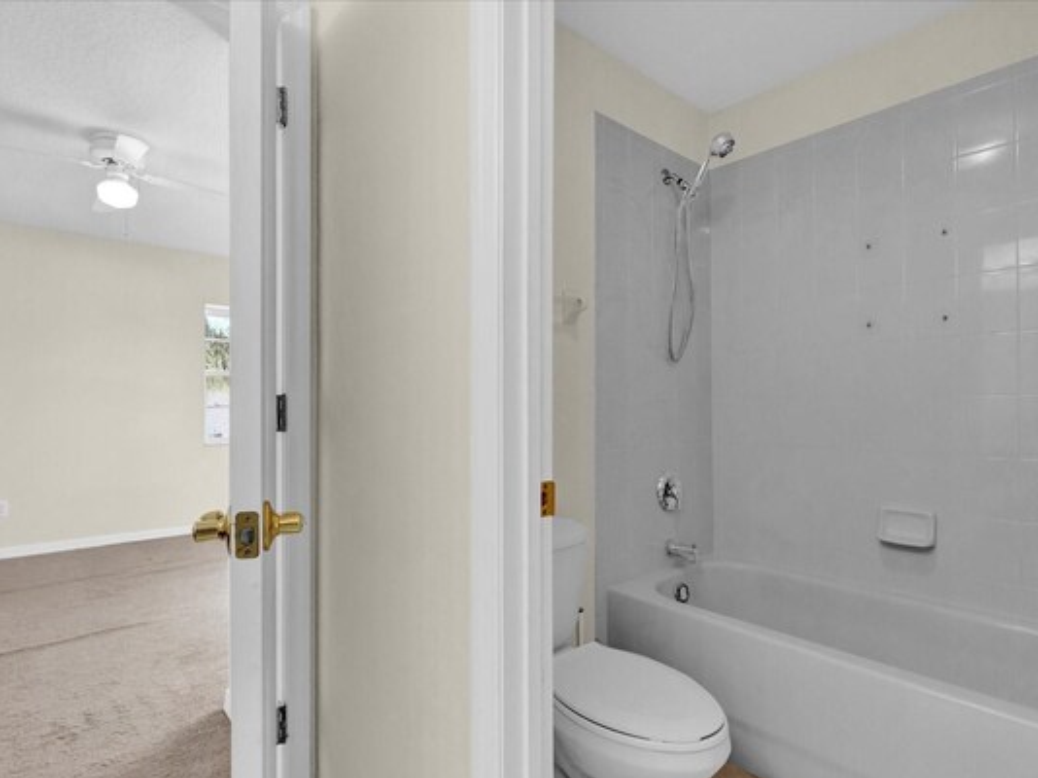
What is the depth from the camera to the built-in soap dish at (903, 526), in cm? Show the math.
Edges: (877, 530), (936, 530)
Actual span parallel to the image plane ≈ 21.2 cm
Apparent span = 936 - 877 = 59 px
Focal length ≈ 590 px
Depth = focal length · actual span / apparent span = 590 · 21.2 / 59 = 212.0 cm
